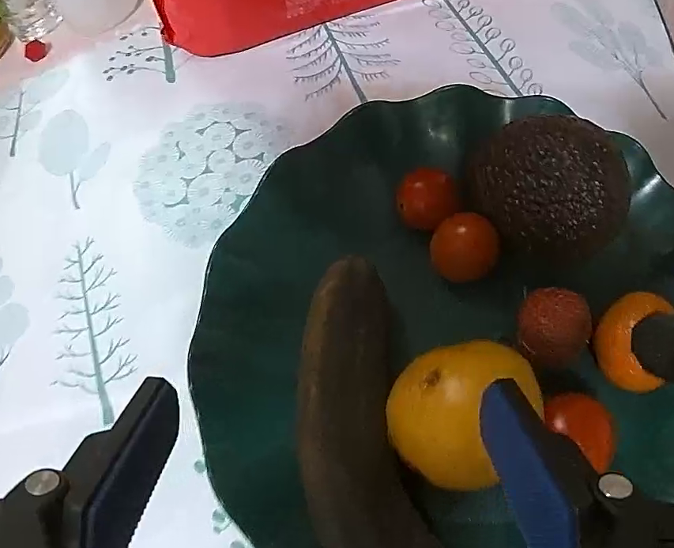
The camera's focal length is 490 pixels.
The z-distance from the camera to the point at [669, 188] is 19 centimetres.
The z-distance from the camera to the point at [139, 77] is 27 centimetres.
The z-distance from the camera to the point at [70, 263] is 22 centimetres.
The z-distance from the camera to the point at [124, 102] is 26 centimetres.
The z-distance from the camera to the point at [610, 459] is 15 centimetres.
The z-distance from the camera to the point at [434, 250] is 19 centimetres.
